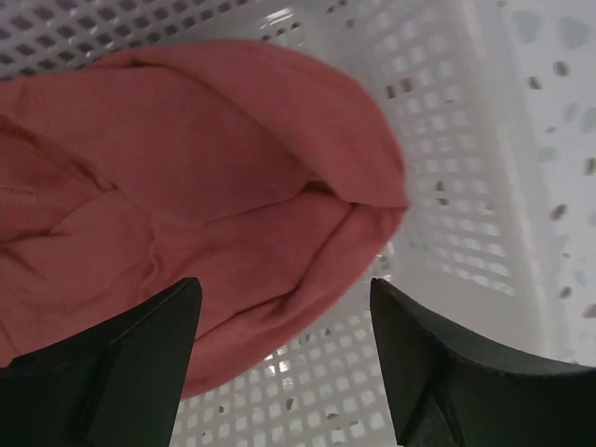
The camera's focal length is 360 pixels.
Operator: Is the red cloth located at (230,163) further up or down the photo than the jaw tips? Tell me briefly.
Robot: The red cloth located at (230,163) is further up in the photo.
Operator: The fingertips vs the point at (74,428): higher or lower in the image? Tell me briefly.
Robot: The fingertips are higher in the image.
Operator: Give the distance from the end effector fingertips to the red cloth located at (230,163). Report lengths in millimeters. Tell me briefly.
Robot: Approximately 86 mm.
